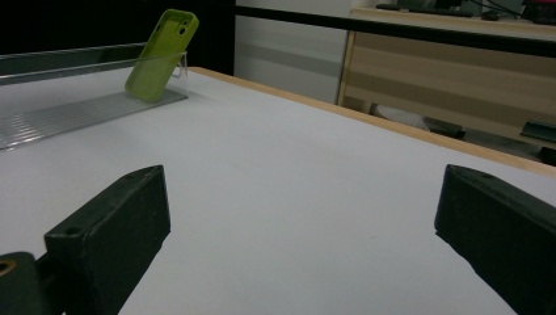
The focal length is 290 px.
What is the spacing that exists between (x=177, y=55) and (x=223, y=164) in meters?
0.219

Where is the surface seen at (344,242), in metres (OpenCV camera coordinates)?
(0.050, 0.064, 0.215)

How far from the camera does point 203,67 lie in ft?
5.205

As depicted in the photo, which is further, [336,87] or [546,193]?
[336,87]

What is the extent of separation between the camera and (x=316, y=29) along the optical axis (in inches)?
57.80

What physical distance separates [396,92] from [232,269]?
1.403m

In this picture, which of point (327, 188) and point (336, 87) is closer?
point (327, 188)

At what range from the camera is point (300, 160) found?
1.040 feet

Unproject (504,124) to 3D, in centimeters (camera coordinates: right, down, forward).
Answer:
(94.4, -13.9, 117.6)

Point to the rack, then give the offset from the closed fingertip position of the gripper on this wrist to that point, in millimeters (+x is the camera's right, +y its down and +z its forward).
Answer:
[64, 112], offset (-262, -60, 225)

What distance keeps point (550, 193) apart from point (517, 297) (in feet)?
1.034

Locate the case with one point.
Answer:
(160,55)

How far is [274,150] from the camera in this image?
0.335 m

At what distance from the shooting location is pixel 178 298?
0.167 meters

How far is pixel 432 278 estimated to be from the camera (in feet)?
0.626

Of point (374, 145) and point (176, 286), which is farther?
point (374, 145)

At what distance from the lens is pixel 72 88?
13.04 inches

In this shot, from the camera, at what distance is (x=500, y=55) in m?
1.096

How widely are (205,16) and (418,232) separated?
1.557 m
